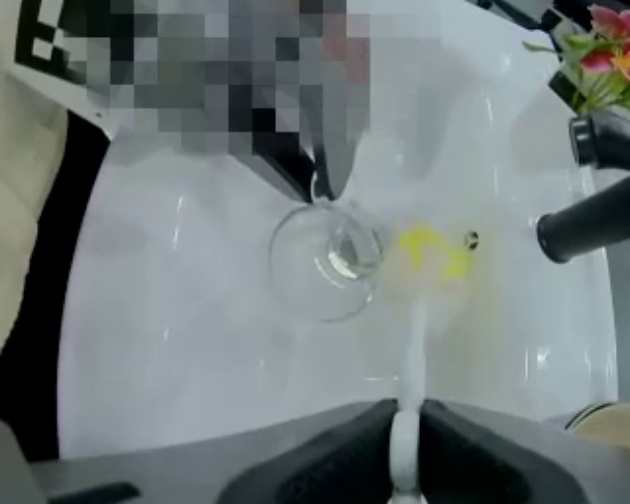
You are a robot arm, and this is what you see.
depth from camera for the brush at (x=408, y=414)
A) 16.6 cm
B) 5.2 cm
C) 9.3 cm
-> C
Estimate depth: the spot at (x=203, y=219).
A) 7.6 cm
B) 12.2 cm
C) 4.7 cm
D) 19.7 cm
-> D
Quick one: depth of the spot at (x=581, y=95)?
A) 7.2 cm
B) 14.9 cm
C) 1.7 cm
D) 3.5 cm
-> B
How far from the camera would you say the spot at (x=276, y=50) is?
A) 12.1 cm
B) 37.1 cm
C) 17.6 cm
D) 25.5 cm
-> A
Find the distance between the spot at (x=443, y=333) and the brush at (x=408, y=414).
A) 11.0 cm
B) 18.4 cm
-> A
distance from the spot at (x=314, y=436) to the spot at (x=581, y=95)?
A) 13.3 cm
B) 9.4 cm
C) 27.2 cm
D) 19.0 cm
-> C
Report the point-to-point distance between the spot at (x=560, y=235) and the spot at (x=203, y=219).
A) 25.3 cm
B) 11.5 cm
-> A
